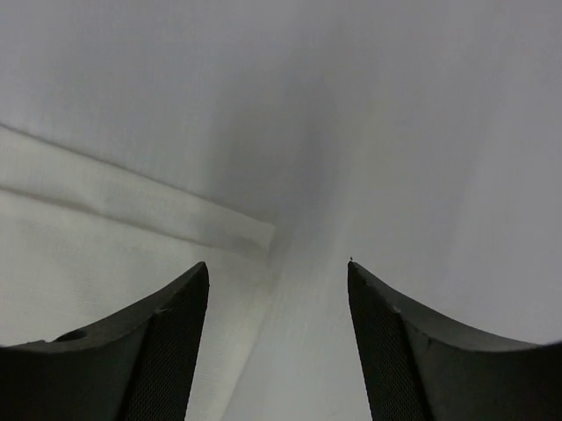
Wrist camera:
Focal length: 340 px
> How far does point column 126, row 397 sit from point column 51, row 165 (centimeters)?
about 11.5 centimeters
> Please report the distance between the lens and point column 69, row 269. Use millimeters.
about 155 millimeters
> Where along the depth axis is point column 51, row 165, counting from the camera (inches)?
about 5.6 inches
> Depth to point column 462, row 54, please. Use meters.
about 0.186 meters
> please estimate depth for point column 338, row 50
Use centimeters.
about 16.6 centimeters
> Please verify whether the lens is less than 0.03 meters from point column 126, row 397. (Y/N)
N
